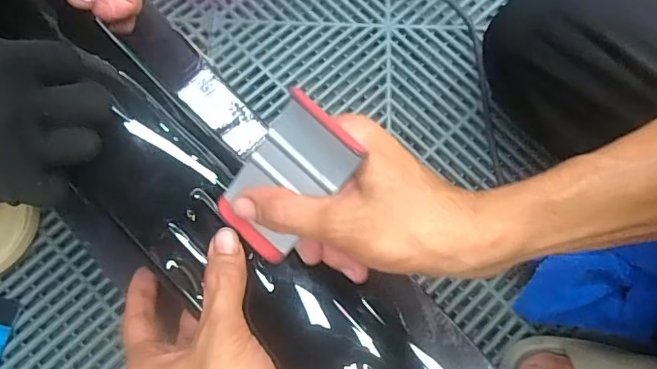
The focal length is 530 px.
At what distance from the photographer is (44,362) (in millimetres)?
493

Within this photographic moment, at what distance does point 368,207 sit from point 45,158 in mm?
172

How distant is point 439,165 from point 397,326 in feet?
0.806

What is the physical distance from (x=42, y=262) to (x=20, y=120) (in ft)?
0.993

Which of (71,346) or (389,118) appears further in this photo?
(389,118)

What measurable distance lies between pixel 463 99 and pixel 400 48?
0.302 ft

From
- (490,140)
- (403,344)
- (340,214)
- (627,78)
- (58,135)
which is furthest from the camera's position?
(490,140)

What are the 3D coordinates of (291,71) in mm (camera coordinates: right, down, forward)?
(-39, -123, 599)

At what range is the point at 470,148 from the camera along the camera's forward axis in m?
0.558

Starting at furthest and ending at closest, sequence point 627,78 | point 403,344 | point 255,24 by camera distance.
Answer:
point 255,24, point 627,78, point 403,344

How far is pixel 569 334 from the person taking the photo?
48.4 centimetres

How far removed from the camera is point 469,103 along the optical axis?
0.578 m

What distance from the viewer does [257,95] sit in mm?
588

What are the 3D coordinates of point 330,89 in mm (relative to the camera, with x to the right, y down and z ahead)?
(4, -101, 589)

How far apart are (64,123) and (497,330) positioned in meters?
0.406

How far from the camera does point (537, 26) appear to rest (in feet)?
1.480

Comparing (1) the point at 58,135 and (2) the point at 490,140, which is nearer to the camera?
(1) the point at 58,135

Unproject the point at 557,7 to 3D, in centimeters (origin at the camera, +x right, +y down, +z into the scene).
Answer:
(19.6, -14.9, 45.8)

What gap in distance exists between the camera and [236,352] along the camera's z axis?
24.9cm

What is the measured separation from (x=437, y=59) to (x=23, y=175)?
1.453ft

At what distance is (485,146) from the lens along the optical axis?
1.836 feet

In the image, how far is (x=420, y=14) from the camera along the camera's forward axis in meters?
0.618

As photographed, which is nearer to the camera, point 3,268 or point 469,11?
point 3,268
